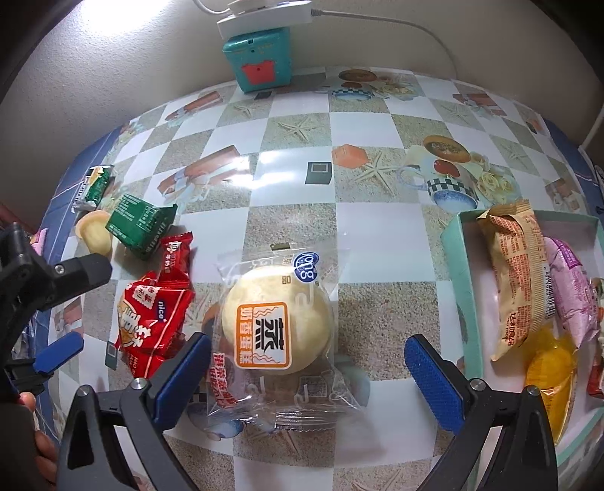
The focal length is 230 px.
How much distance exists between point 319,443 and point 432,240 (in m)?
0.154

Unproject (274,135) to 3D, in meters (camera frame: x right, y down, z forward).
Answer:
(-0.031, -0.129, 0.202)

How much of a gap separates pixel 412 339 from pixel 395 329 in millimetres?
32

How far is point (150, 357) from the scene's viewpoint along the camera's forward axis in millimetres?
103

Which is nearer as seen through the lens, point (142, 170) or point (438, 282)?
point (438, 282)

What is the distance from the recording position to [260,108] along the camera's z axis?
0.741ft

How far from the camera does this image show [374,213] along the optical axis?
0.522 ft

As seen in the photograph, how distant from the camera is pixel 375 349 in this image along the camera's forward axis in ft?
0.422

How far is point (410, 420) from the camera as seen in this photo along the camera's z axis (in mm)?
109

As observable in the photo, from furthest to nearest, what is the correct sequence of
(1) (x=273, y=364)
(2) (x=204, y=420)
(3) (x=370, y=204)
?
1. (3) (x=370, y=204)
2. (2) (x=204, y=420)
3. (1) (x=273, y=364)

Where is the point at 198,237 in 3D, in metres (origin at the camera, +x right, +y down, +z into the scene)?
(-0.085, -0.023, 0.170)

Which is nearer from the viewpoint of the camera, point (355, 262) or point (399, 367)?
point (399, 367)

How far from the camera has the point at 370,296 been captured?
140mm

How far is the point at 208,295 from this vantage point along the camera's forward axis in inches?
5.99

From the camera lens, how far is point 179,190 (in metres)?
0.192

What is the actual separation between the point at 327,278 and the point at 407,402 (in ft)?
0.310

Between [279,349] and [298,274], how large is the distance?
0.036 metres
